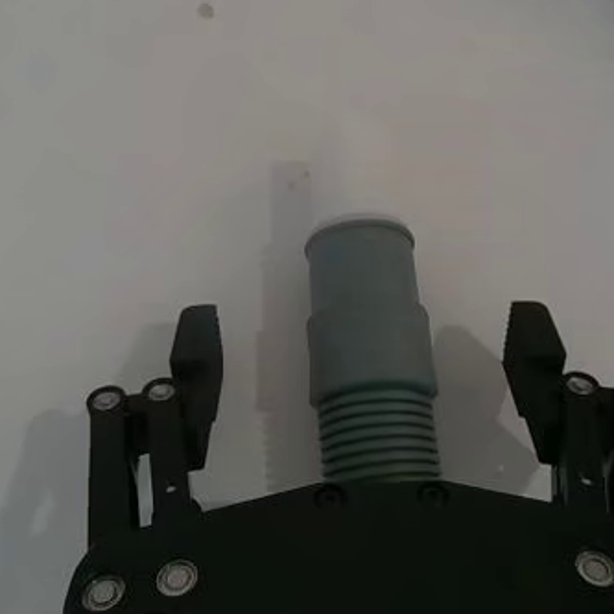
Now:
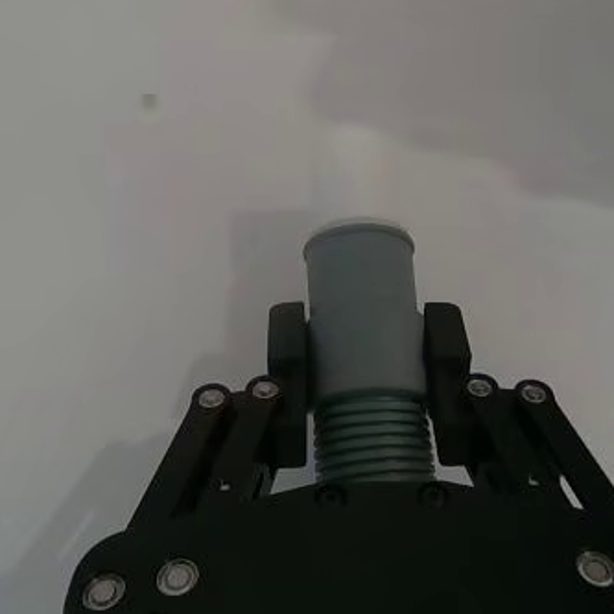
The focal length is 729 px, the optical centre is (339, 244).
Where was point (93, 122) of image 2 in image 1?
[131, 87]
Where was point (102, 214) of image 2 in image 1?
[136, 180]
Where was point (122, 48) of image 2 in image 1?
[165, 15]
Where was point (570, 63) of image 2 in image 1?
out of view
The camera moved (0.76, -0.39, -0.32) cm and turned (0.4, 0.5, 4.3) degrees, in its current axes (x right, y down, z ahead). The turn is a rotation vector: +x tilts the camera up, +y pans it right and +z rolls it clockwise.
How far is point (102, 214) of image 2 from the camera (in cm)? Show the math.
Same point in image 1: (136, 180)
Lens distortion: small
Without the rotation = (136, 180) rotated by (-0.4, -0.5, -4.3) degrees = (125, 201)
Shift in x = 125 − 102 = 23 px
Pixels from centre = 125 − 339 = -214 px
Depth = (focal length × move right − pixels from centre × move ahead) / shift = (729 × 0.76 − (-214) × (-0.32)) / 23 = (554.04 − 68.48) / 23 = 485.56 / 23 = 21.1 cm
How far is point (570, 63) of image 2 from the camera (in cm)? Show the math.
Same point in image 1: out of view, so can't triangulate
Depth ≈ 24.4 cm
